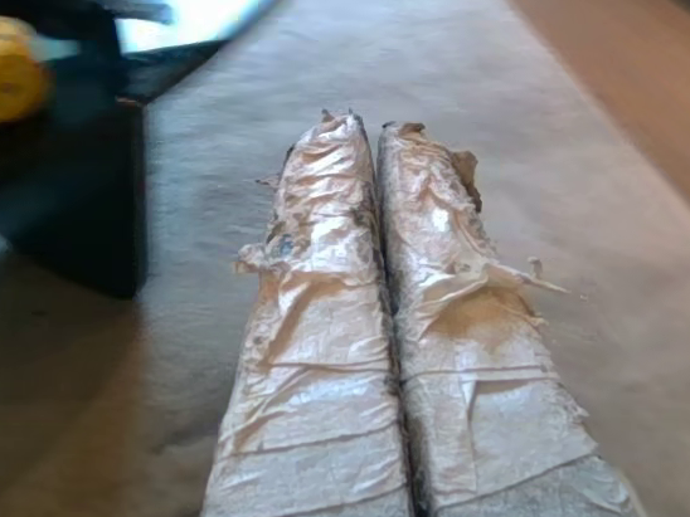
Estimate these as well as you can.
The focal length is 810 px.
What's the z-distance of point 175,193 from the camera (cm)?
107.2 cm
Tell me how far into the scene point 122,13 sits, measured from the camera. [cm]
57.7 cm
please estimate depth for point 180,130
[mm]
1154 mm
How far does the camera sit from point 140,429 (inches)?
33.3 in
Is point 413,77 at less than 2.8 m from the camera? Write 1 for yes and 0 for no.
1
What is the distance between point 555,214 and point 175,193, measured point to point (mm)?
502 mm
